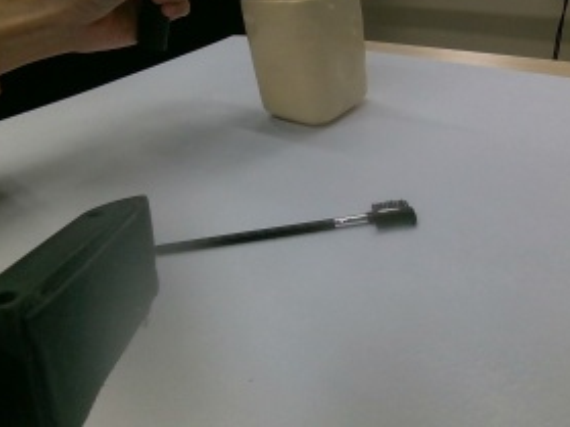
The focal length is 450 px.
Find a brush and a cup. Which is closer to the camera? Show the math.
Brush: at (391, 213), depth ~ 27.4 cm
Cup: at (303, 13), depth ~ 34.0 cm
Comparison: 27.4 < 34.0
Closer: brush
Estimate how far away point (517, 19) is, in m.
1.414
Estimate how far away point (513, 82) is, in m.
0.426
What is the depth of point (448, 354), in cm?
19.2
